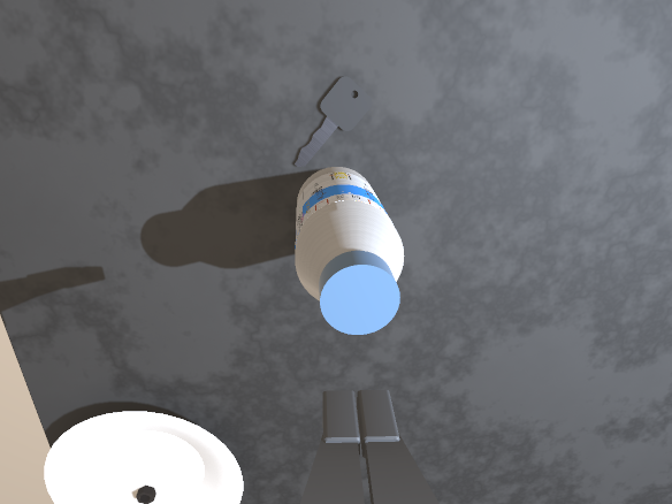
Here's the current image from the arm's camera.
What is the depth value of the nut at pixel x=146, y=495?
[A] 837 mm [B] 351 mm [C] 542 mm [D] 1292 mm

[B]

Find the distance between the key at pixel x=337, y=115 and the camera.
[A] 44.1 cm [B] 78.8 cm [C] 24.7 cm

[C]

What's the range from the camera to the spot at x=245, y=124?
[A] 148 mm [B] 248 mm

[B]

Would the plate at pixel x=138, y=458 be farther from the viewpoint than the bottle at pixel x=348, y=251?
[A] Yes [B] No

[A]

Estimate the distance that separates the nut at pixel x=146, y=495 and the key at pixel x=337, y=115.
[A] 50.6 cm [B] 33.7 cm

[B]

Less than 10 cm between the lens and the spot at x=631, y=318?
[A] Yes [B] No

[B]

